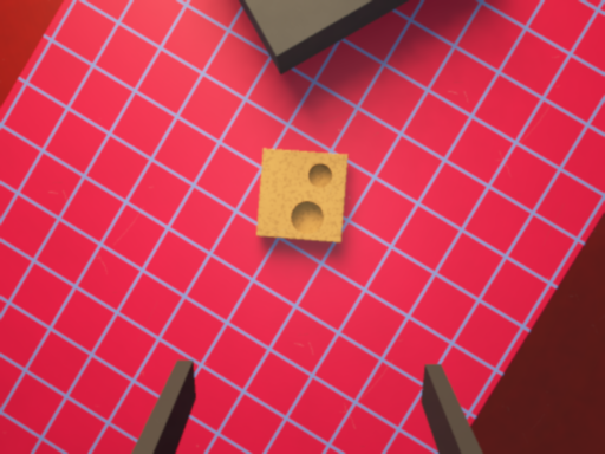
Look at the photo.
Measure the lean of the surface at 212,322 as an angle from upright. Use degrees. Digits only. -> 90
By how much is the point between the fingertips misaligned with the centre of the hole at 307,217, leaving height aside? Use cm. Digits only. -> 5
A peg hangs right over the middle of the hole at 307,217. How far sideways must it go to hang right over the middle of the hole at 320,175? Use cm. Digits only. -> 4
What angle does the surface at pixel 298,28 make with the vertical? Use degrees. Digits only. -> 90
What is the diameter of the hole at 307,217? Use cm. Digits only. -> 3
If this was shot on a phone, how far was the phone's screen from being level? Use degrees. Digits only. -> 2
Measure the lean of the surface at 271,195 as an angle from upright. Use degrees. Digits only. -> 90
